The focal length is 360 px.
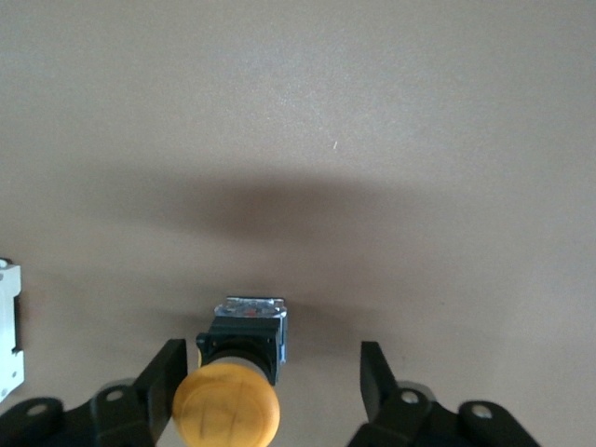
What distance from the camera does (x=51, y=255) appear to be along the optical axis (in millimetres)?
194

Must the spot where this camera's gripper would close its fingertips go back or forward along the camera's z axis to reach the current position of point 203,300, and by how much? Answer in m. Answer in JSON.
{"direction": "forward", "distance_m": 0.034}

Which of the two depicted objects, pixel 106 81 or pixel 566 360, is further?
pixel 566 360

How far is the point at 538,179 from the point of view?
184 millimetres

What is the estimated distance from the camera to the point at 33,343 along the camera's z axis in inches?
8.03

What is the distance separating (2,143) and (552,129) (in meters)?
0.280

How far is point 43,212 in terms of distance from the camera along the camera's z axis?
190 mm

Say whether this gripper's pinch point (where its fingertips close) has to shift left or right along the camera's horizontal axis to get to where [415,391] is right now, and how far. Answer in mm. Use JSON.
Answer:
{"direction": "right", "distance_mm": 46}

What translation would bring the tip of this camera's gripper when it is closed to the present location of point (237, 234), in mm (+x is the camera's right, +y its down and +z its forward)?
(-22, -55, 27)

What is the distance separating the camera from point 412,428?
0.095m

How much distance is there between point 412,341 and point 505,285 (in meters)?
0.059

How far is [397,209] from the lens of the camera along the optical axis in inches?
7.38

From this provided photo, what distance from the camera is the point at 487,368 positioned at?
203 millimetres

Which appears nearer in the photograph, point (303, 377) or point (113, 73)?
point (113, 73)

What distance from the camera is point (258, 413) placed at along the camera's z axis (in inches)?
4.78

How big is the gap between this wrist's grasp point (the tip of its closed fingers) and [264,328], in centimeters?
1.6

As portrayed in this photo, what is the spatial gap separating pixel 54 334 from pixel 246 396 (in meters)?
0.147

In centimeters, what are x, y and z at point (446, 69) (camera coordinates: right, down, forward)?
(7.1, -7.6, 17.5)

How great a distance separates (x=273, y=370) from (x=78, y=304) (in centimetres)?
12.3

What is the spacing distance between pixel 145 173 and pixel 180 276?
5.7 cm

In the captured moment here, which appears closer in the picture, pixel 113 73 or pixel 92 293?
pixel 113 73

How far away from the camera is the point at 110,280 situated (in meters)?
0.196

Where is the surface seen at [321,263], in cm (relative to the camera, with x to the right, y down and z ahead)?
(1.1, 2.0, 19.3)

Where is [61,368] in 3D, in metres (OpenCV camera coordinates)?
(-0.138, 0.083, 0.207)

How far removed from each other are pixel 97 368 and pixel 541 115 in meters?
0.276
